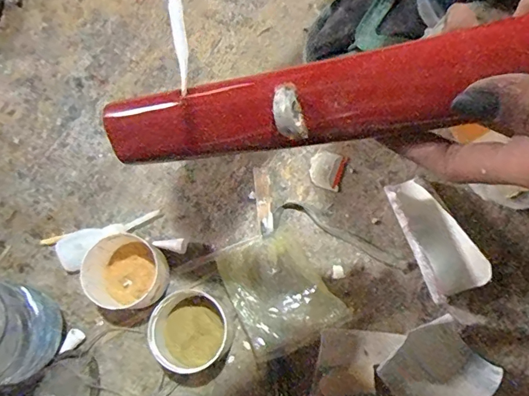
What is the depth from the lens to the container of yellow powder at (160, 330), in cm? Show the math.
Edges: (189, 288), (189, 374)
Actual size parallel to the image plane ≈ 7.6 cm
Size in the image = 374 - 288 = 86 px
Focal length ≈ 450 px
Depth = focal length * actual size / size in the image = 450 * 7.6 / 86 = 39.8 cm
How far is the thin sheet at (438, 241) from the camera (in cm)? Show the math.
Edges: (412, 179), (462, 292)
Actual size parallel to the image plane ≈ 11.4 cm
Size in the image = sqrt((462 - 412)^2 + (292 - 179)^2) = 124 px
Depth = focal length * actual size / size in the image = 450 * 11.4 / 124 = 41.4 cm
